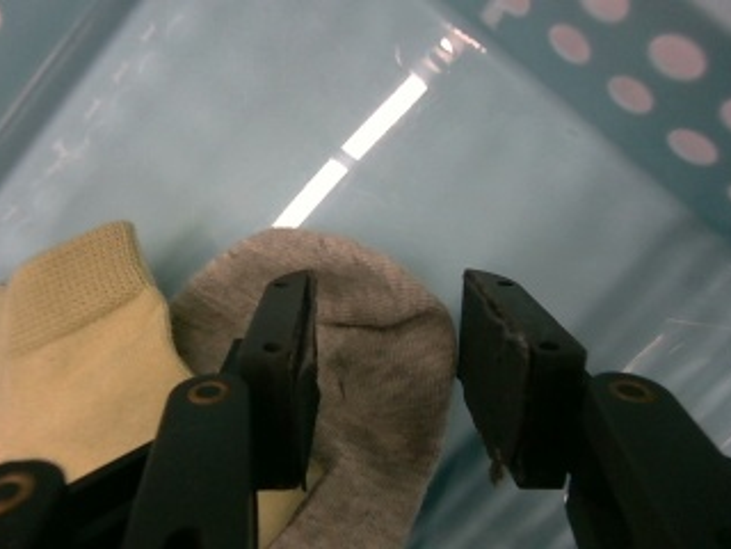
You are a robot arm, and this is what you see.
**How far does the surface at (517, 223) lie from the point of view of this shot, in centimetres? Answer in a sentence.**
The estimated depth of the surface at (517, 223) from the camera is 11.8 centimeters.

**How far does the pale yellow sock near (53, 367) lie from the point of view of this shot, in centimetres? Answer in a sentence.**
The estimated depth of the pale yellow sock near (53, 367) from the camera is 9.0 centimeters.

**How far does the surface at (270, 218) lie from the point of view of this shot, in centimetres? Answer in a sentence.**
The estimated depth of the surface at (270, 218) from the camera is 12.4 centimeters.

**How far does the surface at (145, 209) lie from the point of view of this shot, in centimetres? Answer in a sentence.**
The estimated depth of the surface at (145, 209) from the camera is 12.8 centimeters.

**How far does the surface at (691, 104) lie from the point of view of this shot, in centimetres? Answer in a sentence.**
The estimated depth of the surface at (691, 104) from the camera is 8.6 centimeters.

